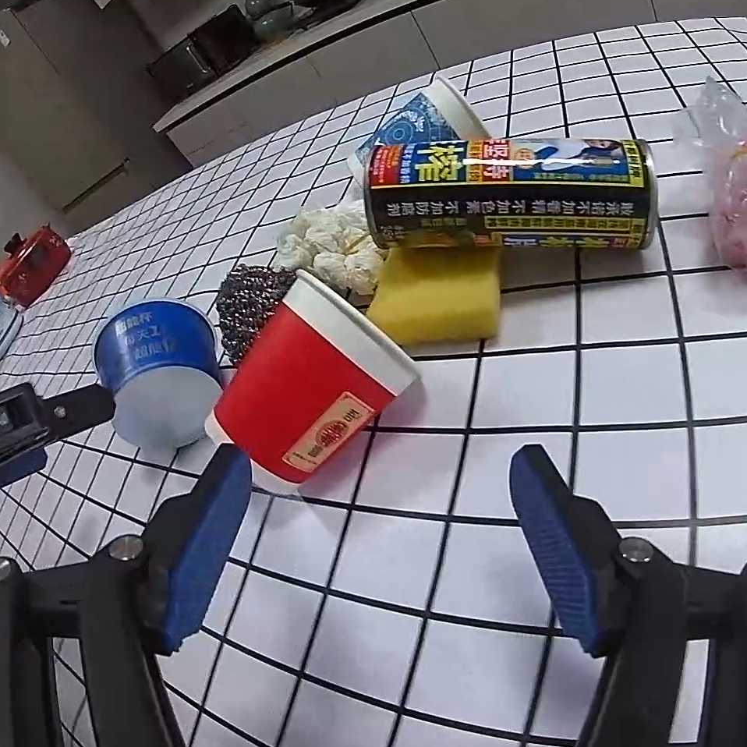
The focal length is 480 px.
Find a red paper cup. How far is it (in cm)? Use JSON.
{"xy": [319, 373], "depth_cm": 18.5}
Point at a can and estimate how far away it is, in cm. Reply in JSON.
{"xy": [518, 192], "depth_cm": 19.1}
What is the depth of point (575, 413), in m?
0.176
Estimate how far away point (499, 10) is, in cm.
123.2
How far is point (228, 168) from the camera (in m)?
0.602
